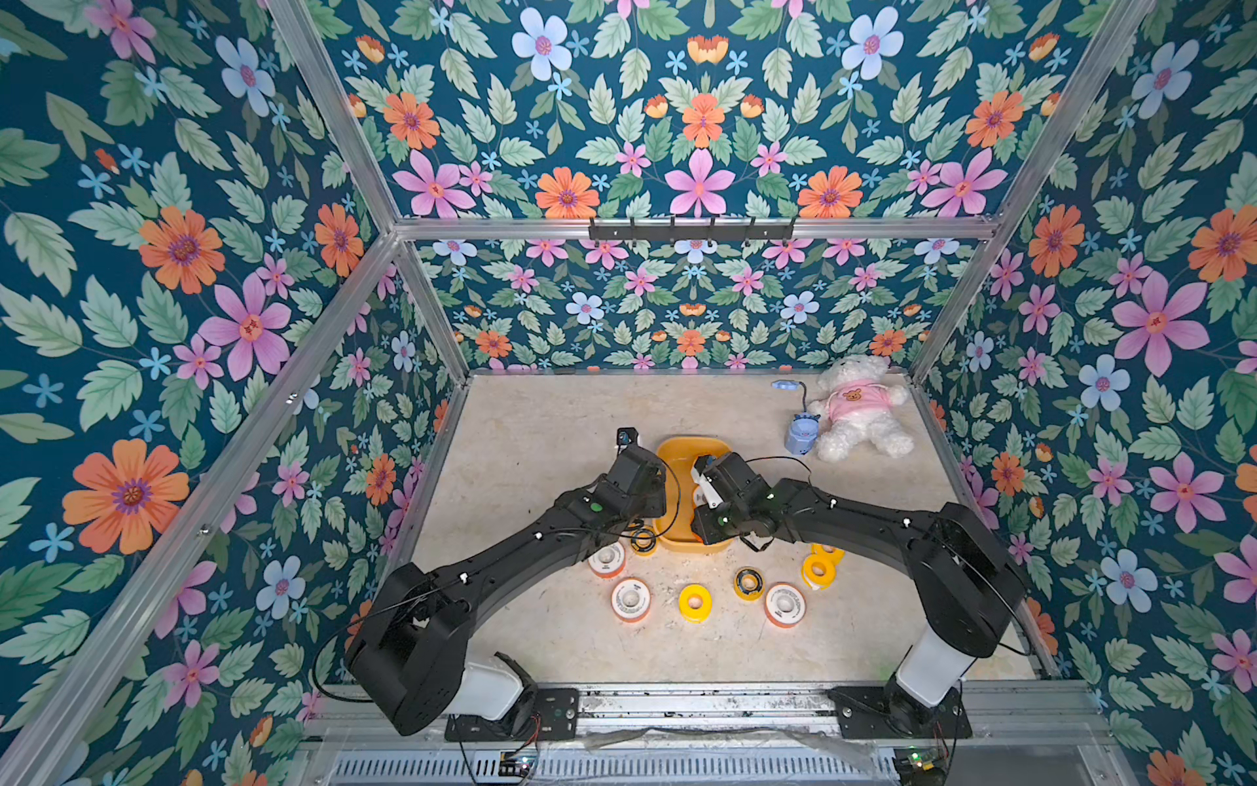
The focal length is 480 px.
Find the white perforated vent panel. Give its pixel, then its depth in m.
(720, 769), 0.712 m
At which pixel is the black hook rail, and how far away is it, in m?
(630, 233), 0.937 m
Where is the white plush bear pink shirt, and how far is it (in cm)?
(857, 403), 105.1 cm
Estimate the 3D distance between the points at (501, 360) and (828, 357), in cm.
84.5
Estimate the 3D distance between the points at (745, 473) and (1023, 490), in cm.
60.6
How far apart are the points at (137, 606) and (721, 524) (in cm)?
69.1
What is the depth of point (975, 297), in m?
1.048
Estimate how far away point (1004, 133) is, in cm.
83.0
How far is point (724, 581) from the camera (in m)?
0.888
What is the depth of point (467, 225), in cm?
95.2
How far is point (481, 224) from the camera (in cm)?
95.2
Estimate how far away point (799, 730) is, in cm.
74.2
